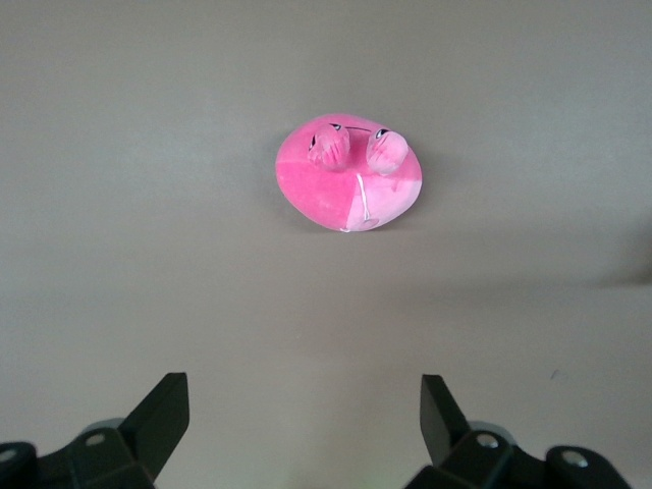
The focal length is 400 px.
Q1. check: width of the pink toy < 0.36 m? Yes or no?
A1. Yes.

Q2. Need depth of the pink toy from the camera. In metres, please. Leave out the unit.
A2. 0.459

